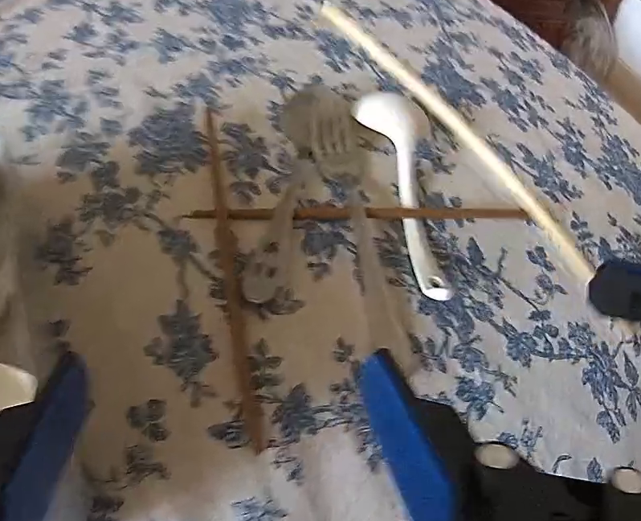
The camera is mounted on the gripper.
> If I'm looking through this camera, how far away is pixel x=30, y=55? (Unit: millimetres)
It's about 330 mm away.
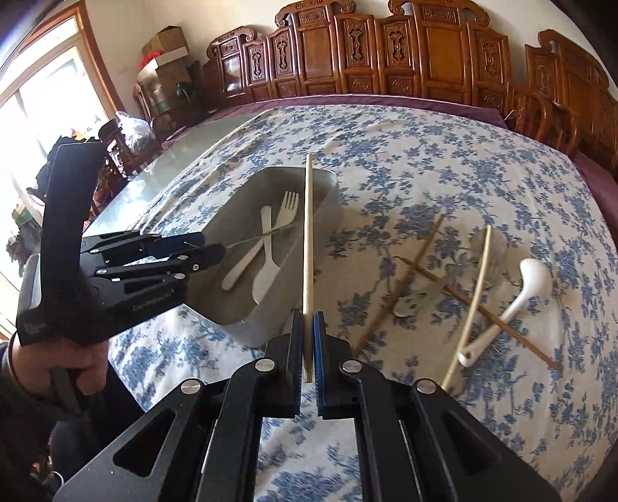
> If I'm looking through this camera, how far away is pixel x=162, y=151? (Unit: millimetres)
It's about 1374 mm away.
